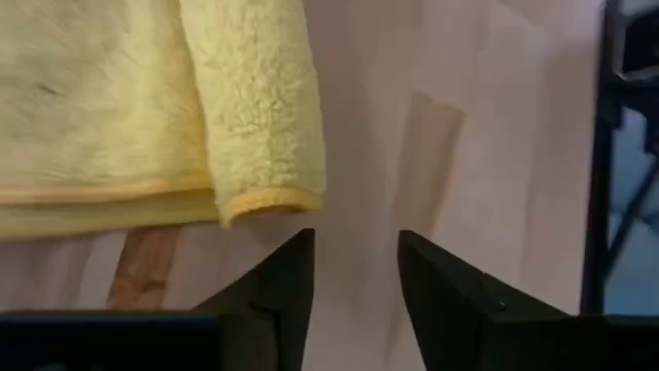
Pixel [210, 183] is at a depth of 101 millimetres.
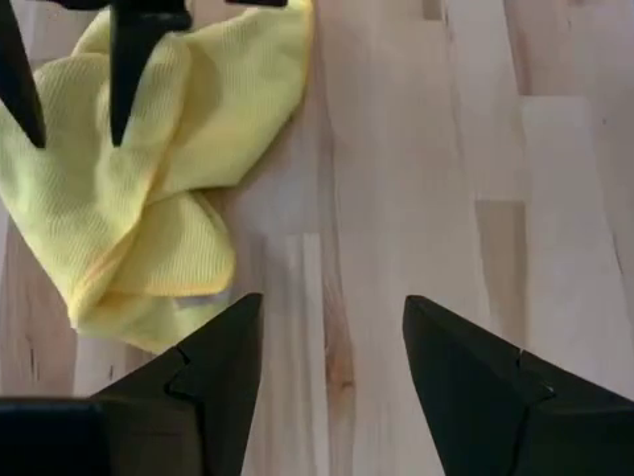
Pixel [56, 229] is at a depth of 201 millimetres.
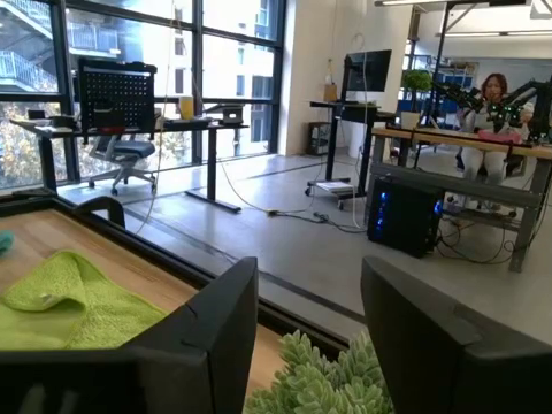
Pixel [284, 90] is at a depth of 5379 millimetres.
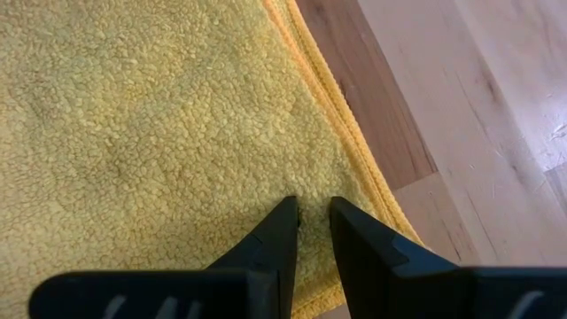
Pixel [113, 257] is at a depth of 98 millimetres.
